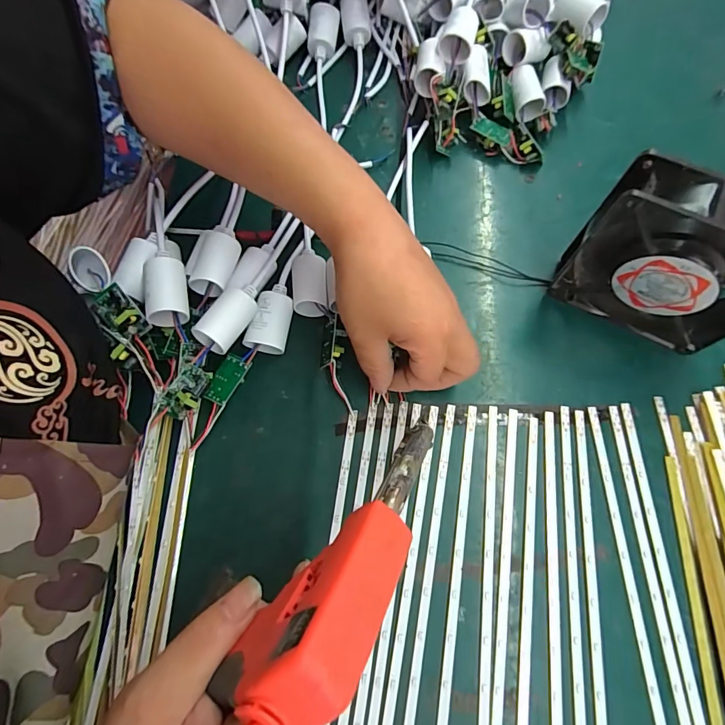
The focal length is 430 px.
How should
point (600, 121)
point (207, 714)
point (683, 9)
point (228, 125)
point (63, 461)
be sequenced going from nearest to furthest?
point (207, 714) → point (63, 461) → point (228, 125) → point (600, 121) → point (683, 9)

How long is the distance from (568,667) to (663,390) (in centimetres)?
20.5

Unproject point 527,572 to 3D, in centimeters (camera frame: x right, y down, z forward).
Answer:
(11.1, 14.0, 28.7)

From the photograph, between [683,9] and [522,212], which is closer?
[522,212]

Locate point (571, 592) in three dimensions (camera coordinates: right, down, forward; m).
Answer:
(0.137, 0.151, 0.281)

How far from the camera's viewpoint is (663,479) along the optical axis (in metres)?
0.307

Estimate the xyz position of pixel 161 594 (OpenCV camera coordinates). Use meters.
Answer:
(-0.129, 0.149, 0.276)

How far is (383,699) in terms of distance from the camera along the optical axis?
10.24 inches

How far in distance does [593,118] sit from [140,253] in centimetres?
43.9

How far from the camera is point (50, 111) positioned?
0.238 m

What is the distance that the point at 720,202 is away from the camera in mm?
242

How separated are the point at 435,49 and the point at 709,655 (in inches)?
19.72

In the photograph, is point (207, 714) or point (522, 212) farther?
point (522, 212)

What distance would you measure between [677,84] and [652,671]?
1.723 ft

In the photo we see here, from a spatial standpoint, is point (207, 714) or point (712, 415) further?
point (712, 415)

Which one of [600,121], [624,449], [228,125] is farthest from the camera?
[600,121]

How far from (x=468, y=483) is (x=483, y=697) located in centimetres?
12.6

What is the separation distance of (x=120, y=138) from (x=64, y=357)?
0.148 meters

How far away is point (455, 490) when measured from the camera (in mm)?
302

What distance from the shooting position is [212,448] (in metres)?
0.313

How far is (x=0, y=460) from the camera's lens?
200mm

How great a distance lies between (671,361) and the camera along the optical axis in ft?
1.099

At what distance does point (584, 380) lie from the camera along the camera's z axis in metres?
0.330
